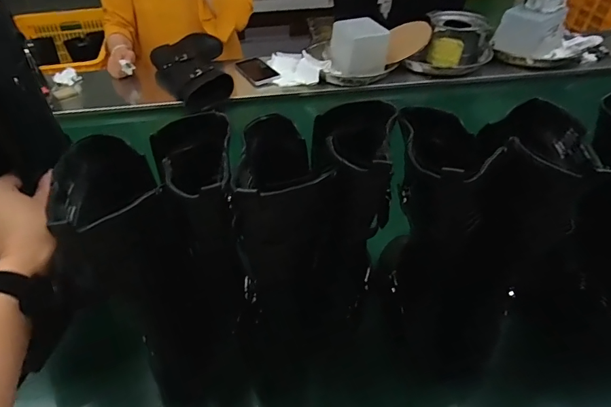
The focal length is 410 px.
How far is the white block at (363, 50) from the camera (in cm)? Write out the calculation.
Opposite edges: (329, 46), (388, 46)
Actual span ~ 14.9 cm
Span in pixels = 388 - 329 = 59 px
Depth = focal length * actual span / span in pixels = 410 * 14.9 / 59 = 103.5 cm
